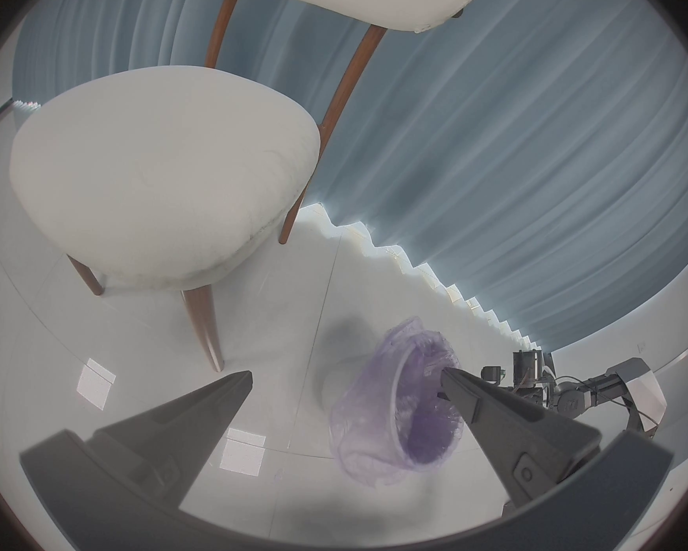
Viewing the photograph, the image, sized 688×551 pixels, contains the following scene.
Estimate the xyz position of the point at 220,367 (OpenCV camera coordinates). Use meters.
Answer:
(-0.252, 0.188, 0.355)

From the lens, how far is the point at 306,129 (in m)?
0.221

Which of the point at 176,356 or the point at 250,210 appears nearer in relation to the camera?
the point at 250,210

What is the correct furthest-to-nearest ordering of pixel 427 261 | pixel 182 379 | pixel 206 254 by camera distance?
pixel 427 261
pixel 182 379
pixel 206 254

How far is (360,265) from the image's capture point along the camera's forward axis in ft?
2.570

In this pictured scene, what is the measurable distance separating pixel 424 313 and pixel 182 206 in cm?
87.9

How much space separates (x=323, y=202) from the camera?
73.7 cm

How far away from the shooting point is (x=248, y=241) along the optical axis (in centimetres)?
12.1

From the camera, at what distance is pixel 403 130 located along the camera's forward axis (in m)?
0.448

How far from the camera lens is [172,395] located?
0.320 metres

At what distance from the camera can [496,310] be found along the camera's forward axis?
106.0 centimetres

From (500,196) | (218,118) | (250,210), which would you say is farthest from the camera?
(500,196)

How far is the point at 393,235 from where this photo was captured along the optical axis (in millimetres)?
766

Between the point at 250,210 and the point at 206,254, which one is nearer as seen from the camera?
the point at 206,254

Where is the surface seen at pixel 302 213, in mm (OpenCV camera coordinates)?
(-162, -241, 764)

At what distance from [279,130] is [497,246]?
0.869m

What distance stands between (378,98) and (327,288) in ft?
1.920

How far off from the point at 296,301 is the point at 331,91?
0.587m

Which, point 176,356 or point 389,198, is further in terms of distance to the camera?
point 389,198

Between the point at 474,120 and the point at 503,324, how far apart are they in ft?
4.345

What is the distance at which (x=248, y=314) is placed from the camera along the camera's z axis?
0.498 meters

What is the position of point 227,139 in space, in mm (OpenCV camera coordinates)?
(-98, -115, 137)

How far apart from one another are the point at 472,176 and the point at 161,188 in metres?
0.768
